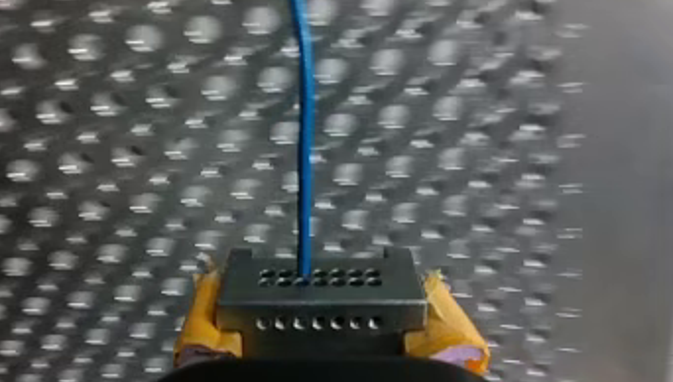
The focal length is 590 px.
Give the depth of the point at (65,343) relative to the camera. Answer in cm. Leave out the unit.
25.6

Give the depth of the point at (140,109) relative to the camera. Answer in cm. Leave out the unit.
21.1

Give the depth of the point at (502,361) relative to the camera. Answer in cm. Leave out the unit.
27.1

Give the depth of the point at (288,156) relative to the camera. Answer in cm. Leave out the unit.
22.3

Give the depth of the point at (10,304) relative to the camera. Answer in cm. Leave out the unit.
24.5

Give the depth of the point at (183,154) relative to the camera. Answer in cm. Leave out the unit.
22.0

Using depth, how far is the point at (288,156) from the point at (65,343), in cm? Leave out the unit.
13.4

